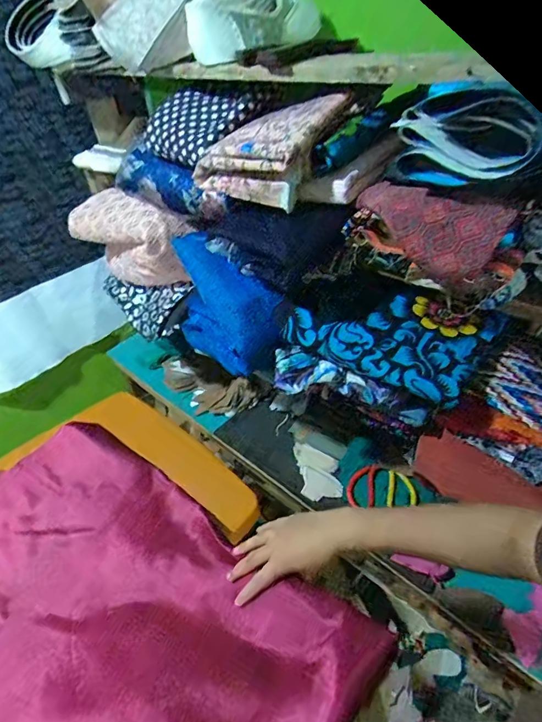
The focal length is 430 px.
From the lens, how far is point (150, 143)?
71.8 cm

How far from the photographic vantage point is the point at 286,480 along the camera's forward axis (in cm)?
86.9

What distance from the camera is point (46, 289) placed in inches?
44.54

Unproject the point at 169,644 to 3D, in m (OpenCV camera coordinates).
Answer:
(-0.115, 0.320, 0.481)

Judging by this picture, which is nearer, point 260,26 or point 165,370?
point 260,26

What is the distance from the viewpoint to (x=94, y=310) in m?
1.210

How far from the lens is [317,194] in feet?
1.793

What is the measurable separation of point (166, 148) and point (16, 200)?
537mm

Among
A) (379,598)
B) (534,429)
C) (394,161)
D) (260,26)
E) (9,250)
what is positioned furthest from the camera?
(379,598)

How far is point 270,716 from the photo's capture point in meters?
0.385

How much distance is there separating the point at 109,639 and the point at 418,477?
574 mm

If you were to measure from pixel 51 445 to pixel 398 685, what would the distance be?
99.0 centimetres

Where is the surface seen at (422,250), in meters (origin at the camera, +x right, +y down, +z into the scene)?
(0.157, -0.114, 0.441)

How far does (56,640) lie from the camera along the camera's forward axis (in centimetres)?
54.8

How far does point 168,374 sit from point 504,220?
3.008ft

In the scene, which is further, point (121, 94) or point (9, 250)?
point (9, 250)

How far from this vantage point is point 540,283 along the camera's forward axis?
46.9 centimetres

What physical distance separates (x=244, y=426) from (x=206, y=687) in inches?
22.43

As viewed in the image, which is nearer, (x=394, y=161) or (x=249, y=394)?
(x=394, y=161)

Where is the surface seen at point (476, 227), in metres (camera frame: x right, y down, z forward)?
(0.198, -0.128, 0.409)

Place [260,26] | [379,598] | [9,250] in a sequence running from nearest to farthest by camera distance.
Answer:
[260,26], [9,250], [379,598]

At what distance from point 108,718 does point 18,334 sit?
98.7cm

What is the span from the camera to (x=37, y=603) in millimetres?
615
